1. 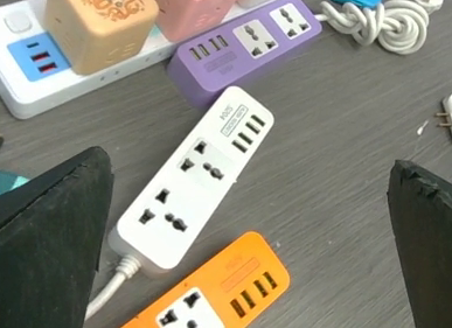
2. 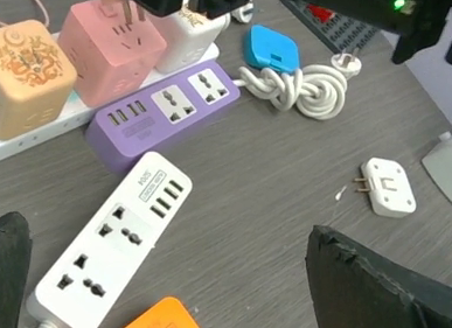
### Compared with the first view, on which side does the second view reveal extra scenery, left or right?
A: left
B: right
B

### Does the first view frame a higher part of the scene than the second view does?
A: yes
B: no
B

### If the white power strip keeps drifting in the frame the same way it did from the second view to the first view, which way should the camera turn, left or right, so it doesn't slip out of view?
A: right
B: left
A

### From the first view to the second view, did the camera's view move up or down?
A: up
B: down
A

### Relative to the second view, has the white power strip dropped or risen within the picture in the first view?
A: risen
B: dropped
A

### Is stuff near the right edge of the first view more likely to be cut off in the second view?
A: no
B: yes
A

